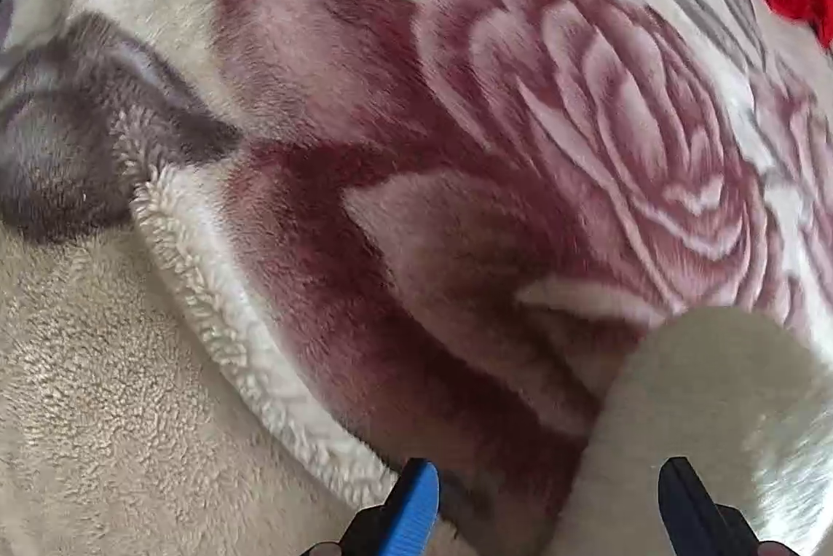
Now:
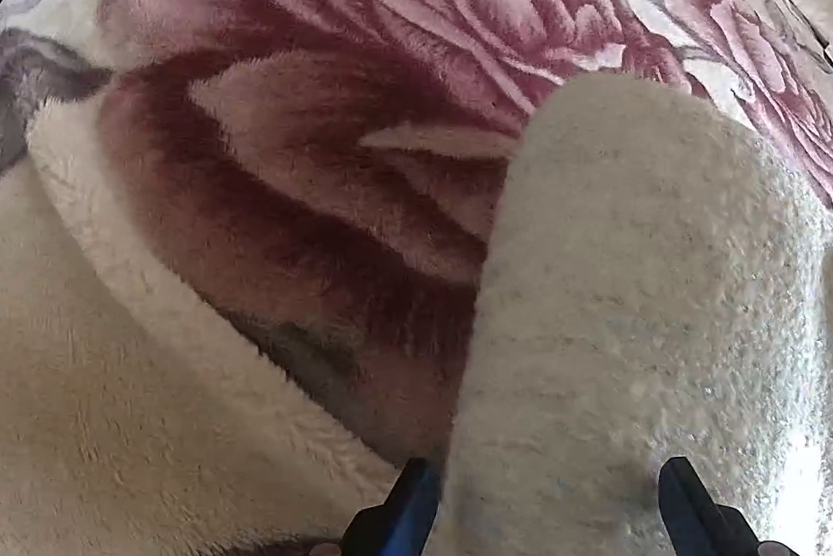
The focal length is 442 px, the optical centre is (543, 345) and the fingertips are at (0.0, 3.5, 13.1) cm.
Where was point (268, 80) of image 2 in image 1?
[432, 209]
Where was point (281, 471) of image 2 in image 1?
out of view
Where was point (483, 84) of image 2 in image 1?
[615, 231]
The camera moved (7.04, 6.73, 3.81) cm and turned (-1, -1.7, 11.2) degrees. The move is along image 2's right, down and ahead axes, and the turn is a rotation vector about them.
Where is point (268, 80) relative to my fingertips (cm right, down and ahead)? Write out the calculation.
In image 1: (432, 209)
Lens distortion: too large to triangulate
Depth by eye ≈ 14.6 cm
Right of the camera ≈ -12.6 cm
Down from the camera ≈ -12.1 cm
From the fingertips = (right, down, depth) − fingertips = (-12.6, -12.1, 14.6) − (0.0, 3.5, 13.1) = (-12.6, -15.6, 1.5) cm
Between the fingers? no
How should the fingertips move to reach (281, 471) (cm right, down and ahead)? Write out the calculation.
In image 1: out of view, so can't triangulate
Depth by eye ≈ 12.9 cm
Right of the camera ≈ -9.0 cm
Down from the camera ≈ 4.4 cm
From the fingertips = (right, down, depth) − fingertips = (-9.0, 4.4, 12.9) − (0.0, 3.5, 13.1) = (-9.0, 0.9, -0.2) cm
Between the fingers? no
